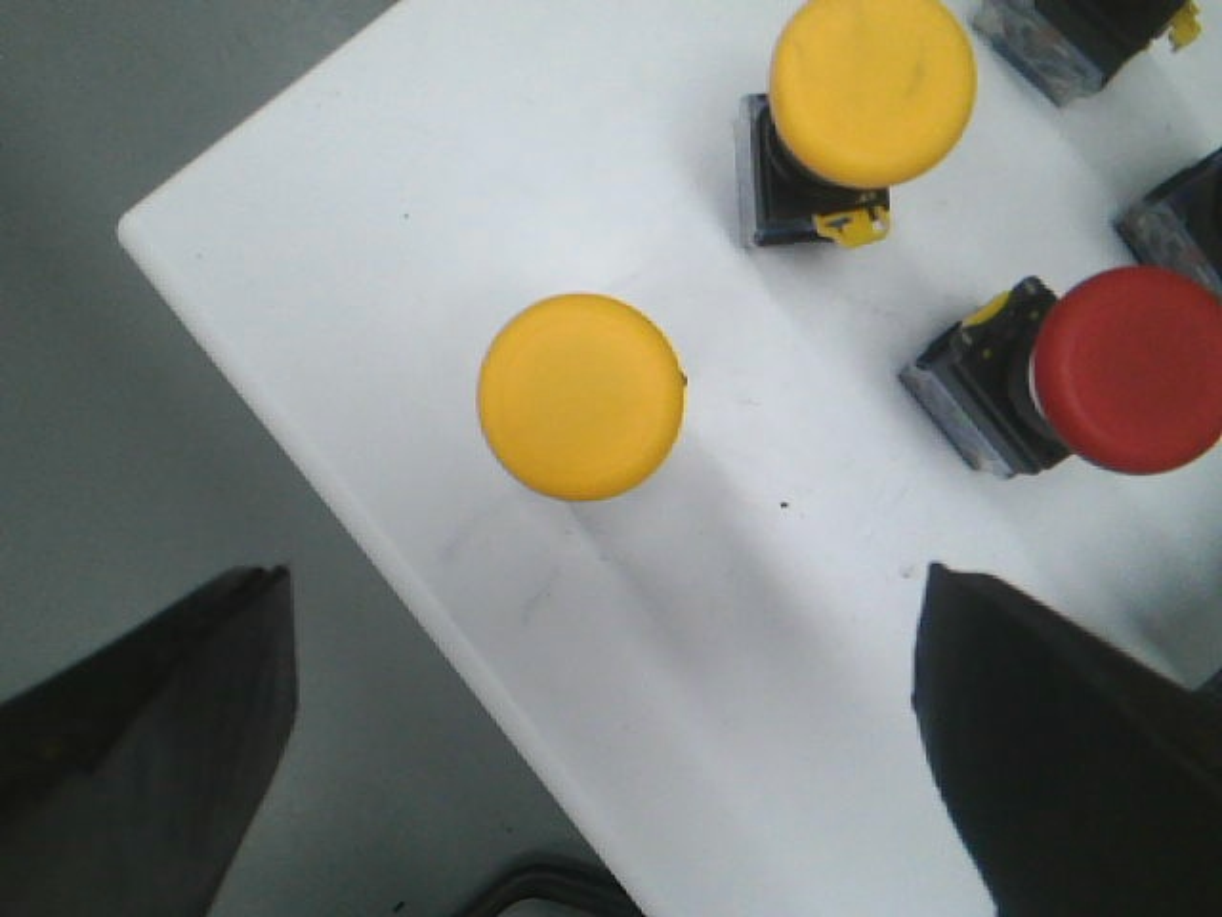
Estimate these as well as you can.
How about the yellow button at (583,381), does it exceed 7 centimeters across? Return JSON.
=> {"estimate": false}
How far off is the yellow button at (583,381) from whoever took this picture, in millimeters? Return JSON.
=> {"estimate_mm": 168}
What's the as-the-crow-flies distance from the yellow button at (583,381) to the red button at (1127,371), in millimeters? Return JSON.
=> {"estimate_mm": 98}
